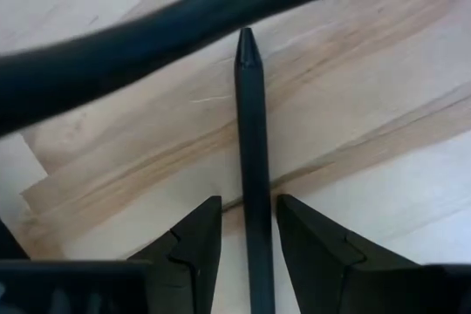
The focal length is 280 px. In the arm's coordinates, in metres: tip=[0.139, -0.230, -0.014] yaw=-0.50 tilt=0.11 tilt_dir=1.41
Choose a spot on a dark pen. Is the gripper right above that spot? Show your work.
Dark pen: at (250, 157)
Where the gripper would land: (252, 209)
Gap right in the picture ~ -0.001 m
Gap up in the picture ~ 0.021 m
Picture right, in the arm's axes = (cos(yaw), sin(yaw)) = (cos(-0.50), sin(-0.50)) = (0.878, -0.479)
Picture up, in the arm's axes = (-sin(yaw), cos(yaw)) = (0.479, 0.878)
Move = gap right * picture right + gap up * picture up = -0.001 * (0.878, -0.479) + 0.021 * (0.479, 0.878) = (0.009, 0.019) m
Goal = tip + move = (0.139, -0.230) + (0.009, 0.019) = (0.148, -0.211) m
Length of the move = sqrt(0.009**2 + 0.019**2) = 0.021 m
Lined up (within 0.02 m)? 0.021 >= 0.02, so no
